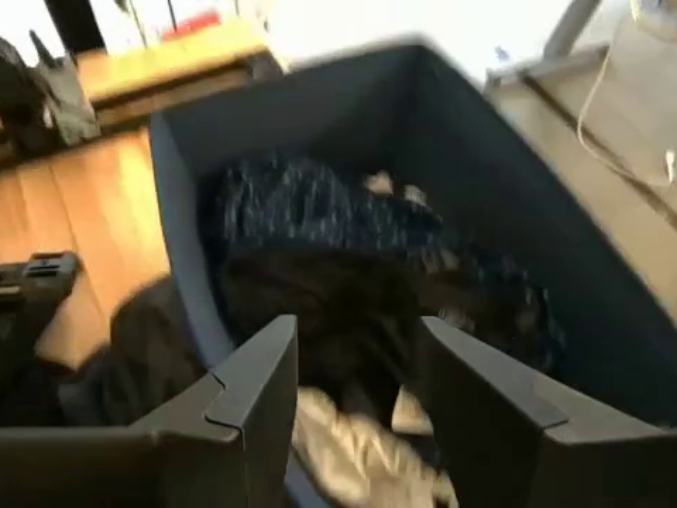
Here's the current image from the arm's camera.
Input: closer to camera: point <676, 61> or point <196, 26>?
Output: point <196, 26>
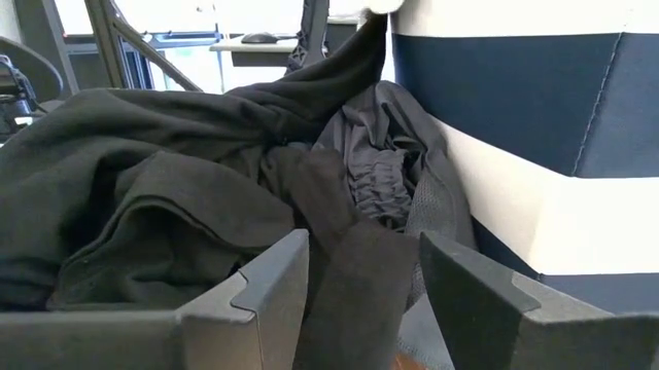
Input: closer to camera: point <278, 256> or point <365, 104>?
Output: point <278, 256>
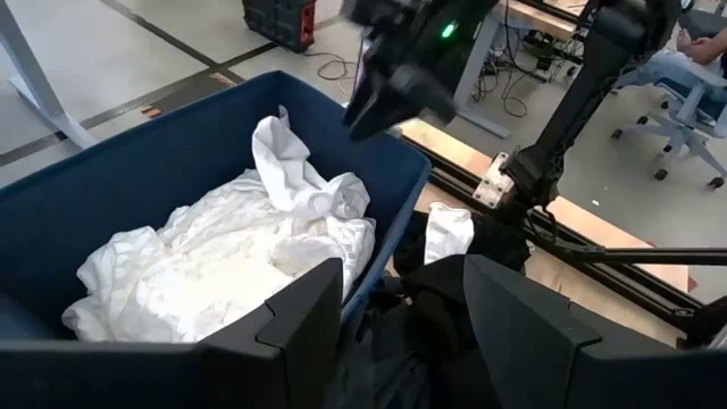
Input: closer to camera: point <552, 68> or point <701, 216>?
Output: point <701, 216>
